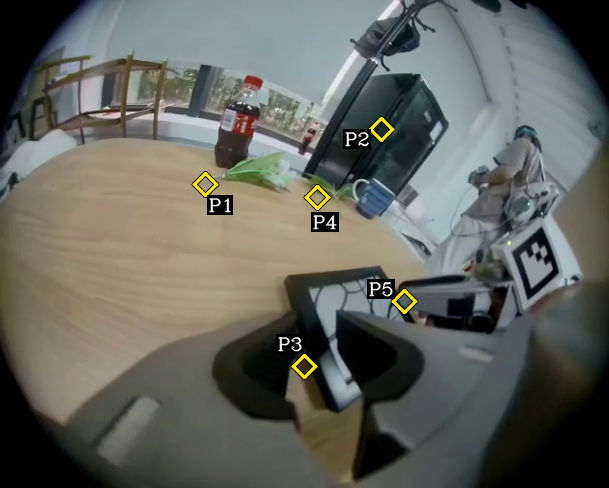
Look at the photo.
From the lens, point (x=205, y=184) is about 162 mm away.
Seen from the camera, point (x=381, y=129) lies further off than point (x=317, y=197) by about 166 mm.
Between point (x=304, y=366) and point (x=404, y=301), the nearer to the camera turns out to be point (x=304, y=366).
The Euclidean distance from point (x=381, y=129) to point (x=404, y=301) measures 631 mm.
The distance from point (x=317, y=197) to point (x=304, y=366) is 276 mm.
